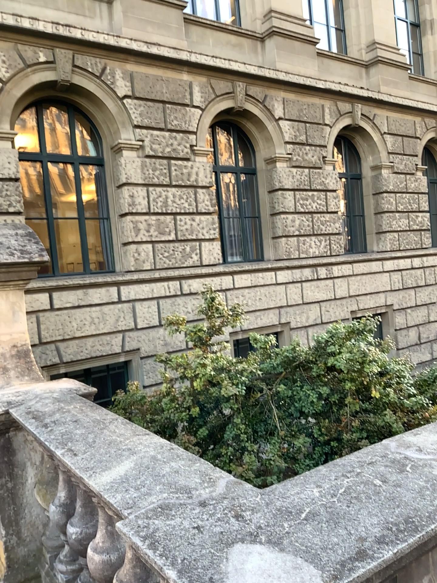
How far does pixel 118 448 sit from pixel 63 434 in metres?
0.34

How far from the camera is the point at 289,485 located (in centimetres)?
135

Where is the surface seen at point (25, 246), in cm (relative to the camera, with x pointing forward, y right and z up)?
(345, -137, 28)

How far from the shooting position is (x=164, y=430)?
3062 mm

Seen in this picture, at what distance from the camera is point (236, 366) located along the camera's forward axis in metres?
2.77

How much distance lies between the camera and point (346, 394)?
113 inches

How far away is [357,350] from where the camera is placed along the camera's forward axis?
8.46ft

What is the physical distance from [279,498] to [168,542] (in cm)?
31

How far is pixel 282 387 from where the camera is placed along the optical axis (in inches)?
121

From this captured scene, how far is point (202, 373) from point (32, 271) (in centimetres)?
158

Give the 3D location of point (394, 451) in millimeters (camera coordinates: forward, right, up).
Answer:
(1495, 543, -511)

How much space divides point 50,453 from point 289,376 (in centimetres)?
178

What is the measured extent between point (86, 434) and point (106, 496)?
52cm

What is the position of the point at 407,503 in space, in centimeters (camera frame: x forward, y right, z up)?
(120, 47, -54)

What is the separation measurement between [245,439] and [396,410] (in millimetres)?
903

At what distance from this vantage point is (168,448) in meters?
1.68

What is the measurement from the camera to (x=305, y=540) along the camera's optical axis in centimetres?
107

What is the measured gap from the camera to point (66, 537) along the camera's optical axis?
2201 mm
